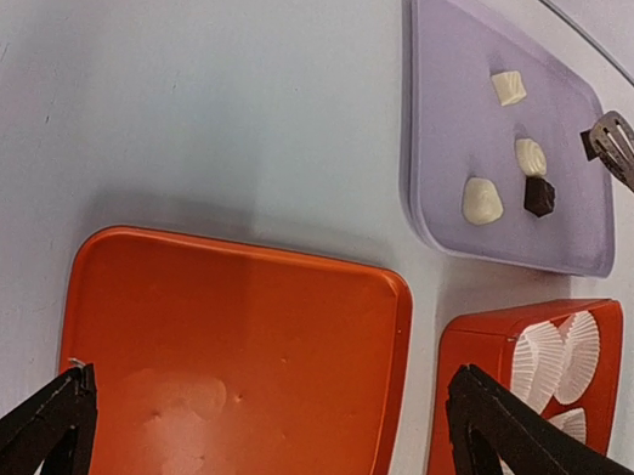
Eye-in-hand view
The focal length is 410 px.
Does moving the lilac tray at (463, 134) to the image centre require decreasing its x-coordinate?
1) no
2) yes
2
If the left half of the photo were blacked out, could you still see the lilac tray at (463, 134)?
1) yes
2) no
1
